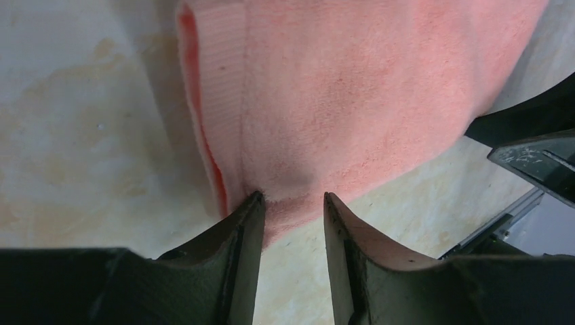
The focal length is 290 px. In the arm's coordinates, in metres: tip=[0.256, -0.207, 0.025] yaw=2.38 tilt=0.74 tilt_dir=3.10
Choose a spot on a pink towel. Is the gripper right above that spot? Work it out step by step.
Pink towel: at (340, 87)
Spot straight below the gripper: (284, 194)
Gap right in the image ~ 0.032 m
Gap up in the image ~ 0.054 m
Image right, in the arm's axes = (cos(yaw), sin(yaw)) = (cos(2.38), sin(2.38)) = (-0.724, 0.690)
Image up, in the arm's axes = (-sin(yaw), cos(yaw)) = (-0.690, -0.724)
Move = gap right * image right + gap up * image up = 0.032 * (-0.724, 0.690) + 0.054 * (-0.690, -0.724) = (-0.060, -0.017) m
Target = tip + move = (0.256, -0.207) + (-0.060, -0.017) = (0.196, -0.224) m
Distance to move = sqrt((-0.060)**2 + (-0.017)**2) = 0.062 m
Lined up (within 0.02 m)? 0.062 >= 0.02, so no
